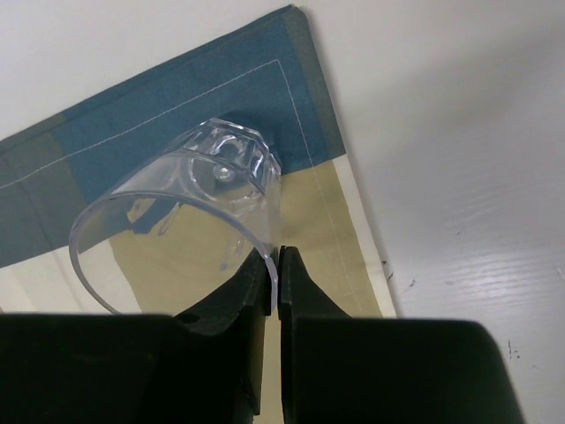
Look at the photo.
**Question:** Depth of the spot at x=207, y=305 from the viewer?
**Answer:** About 85 mm.

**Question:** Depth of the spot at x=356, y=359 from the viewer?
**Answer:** About 31 mm.

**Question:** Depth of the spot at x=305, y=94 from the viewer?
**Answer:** About 194 mm.

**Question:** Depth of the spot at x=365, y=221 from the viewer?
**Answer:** About 206 mm.

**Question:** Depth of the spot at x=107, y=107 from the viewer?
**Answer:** About 223 mm.

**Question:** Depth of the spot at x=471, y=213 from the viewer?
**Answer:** About 194 mm.

